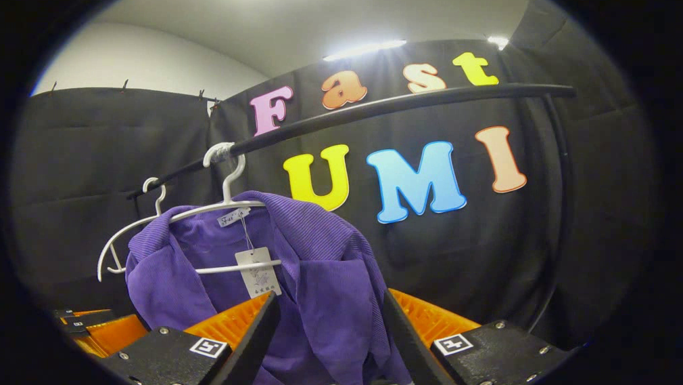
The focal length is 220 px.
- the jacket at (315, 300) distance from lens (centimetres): 26.9
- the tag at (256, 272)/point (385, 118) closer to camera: tag at (256, 272)
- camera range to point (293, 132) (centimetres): 23.8
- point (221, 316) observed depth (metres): 0.088
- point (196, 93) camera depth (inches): 45.1
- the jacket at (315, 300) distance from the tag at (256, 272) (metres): 0.098
